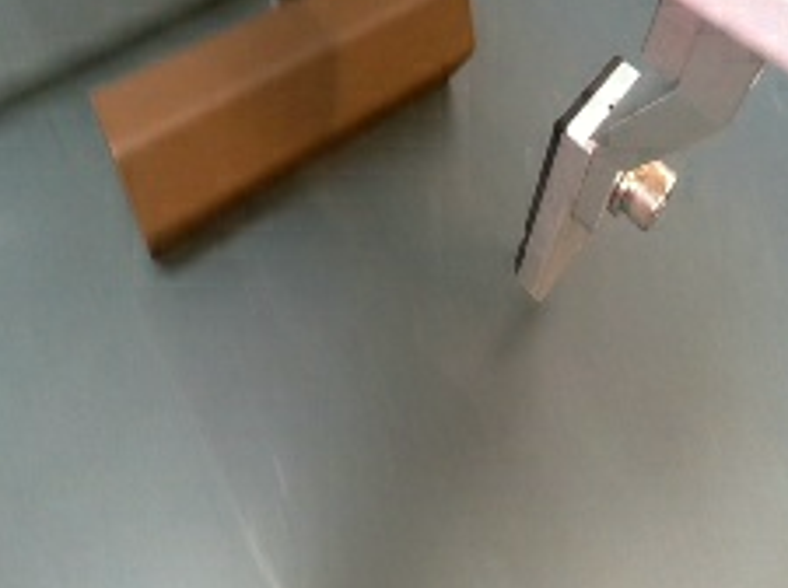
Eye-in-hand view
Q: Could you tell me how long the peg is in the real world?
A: 9.9cm
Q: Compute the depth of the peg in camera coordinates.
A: 13.7cm
